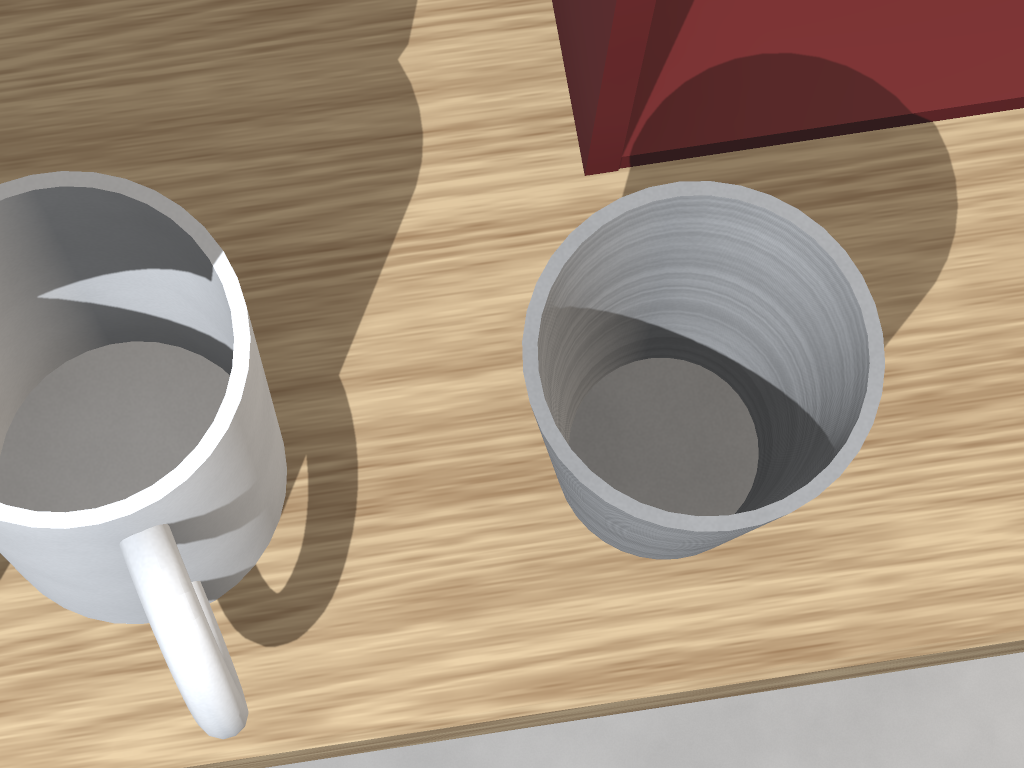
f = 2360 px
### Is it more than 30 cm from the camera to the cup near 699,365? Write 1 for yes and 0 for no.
1

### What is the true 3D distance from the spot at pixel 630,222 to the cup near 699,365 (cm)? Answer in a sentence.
The cup near 699,365 lies at a distance from the spot at pixel 630,222 of about 8.0 cm.

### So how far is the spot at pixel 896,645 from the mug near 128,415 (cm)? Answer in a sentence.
The real-world distance between the spot at pixel 896,645 and the mug near 128,415 is approximately 18.1 cm.

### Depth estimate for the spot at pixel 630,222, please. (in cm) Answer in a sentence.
The spot at pixel 630,222 appears at a camera distance of 46.9 cm.

